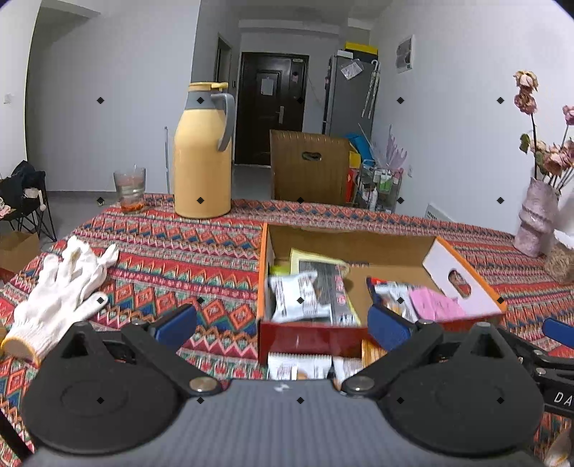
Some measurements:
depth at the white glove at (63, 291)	282 millimetres
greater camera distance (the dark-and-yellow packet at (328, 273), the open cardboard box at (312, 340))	the dark-and-yellow packet
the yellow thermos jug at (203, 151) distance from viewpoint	528 millimetres
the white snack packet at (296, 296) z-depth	286 millimetres
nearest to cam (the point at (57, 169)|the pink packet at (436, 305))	the pink packet at (436, 305)
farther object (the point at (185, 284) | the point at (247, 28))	the point at (247, 28)
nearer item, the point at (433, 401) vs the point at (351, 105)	the point at (433, 401)
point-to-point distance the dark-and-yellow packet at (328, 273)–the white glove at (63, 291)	380 millimetres
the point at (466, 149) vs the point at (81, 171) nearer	the point at (466, 149)
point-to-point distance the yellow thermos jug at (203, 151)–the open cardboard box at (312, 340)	447 millimetres
